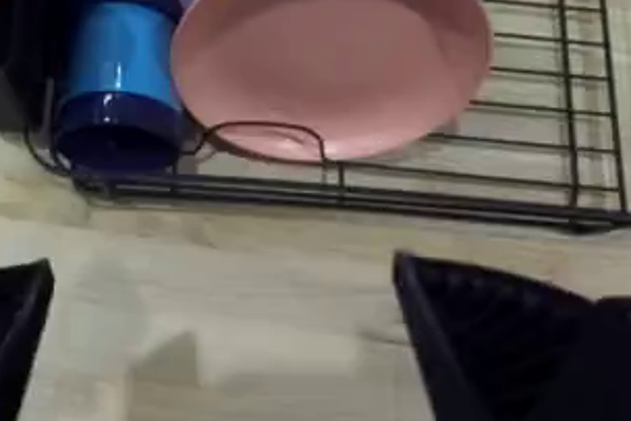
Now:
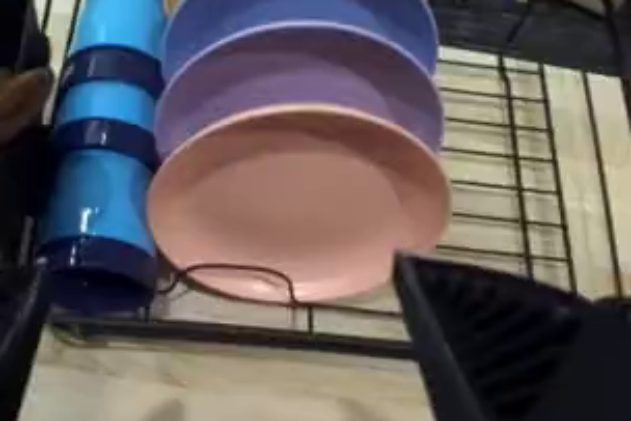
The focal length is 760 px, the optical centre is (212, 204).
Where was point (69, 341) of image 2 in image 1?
[98, 203]
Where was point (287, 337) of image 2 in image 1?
[317, 201]
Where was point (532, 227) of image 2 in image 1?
[576, 81]
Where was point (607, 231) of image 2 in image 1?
out of view
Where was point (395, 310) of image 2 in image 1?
[429, 168]
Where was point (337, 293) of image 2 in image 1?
[370, 151]
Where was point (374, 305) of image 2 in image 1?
[409, 163]
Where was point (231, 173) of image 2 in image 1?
[259, 22]
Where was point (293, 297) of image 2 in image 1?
[324, 156]
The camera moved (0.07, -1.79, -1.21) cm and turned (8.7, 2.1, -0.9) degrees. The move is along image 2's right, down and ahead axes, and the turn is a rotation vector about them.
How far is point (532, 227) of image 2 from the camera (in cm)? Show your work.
Match in image 1: (576, 81)
Lens distortion: small
Corrected for the turn = (576, 81) rotated by (-8.7, -2.1, 0.9) degrees = (539, 204)
Disparity in y = 204 - 227 = -23 px
Pixels from centre = 204 - 204 = 0 px
Depth = (focal length * move down - pixels from centre * move ahead) / disparity = (760 * (-1.79) - 0 * (-1.21)) / (-23) = (-1360.4 - 0) / (-23) = -1360.4 / (-23) = 59.1 cm
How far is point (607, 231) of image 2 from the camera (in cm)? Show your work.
Match in image 1: out of view, so can't triangulate
Depth: about 59.0 cm
